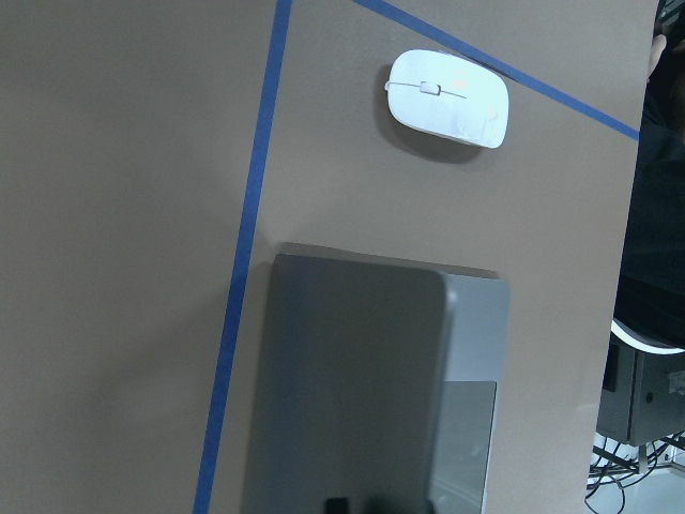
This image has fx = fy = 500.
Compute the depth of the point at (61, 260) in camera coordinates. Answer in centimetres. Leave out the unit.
26.4
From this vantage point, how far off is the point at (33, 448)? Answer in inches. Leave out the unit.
10.3
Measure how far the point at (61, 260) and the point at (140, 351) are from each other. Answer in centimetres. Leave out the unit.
6.6
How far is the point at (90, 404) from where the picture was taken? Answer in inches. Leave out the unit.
10.8
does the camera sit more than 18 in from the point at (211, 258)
No
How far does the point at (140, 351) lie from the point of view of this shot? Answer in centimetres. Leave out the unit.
28.7
